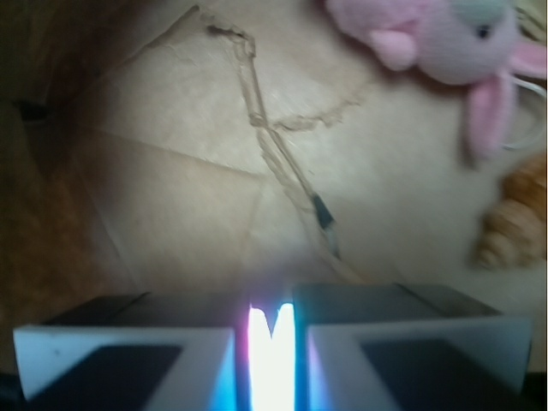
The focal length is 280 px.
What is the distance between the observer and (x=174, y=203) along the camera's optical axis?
12.3cm

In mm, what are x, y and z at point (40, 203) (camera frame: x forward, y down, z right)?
(111, -3, -91)

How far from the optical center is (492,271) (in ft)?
0.348

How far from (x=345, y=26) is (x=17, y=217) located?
0.138 metres

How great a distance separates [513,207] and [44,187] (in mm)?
186

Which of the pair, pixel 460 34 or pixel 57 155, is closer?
pixel 460 34

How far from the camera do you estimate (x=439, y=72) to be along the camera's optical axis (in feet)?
0.289

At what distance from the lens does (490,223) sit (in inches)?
4.00

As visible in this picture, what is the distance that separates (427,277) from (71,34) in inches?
6.94

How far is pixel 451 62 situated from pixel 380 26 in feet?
0.082

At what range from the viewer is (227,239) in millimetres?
121

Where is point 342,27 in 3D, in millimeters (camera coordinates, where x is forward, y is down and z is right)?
(96, -64, 29)

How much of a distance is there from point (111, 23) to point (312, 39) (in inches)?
3.33

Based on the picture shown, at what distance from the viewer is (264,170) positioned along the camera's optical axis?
0.115m

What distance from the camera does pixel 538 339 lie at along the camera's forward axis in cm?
10.5

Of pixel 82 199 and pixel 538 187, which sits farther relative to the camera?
pixel 82 199

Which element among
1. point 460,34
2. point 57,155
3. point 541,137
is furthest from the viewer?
point 57,155

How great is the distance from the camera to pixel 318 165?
0.113 m

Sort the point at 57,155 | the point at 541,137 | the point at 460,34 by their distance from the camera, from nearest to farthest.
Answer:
the point at 460,34
the point at 541,137
the point at 57,155

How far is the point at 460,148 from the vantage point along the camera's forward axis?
0.340 ft

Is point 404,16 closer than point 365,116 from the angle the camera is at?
Yes

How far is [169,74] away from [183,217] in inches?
2.40

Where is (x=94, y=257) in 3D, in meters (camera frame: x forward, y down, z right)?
(0.126, 0.022, -0.076)
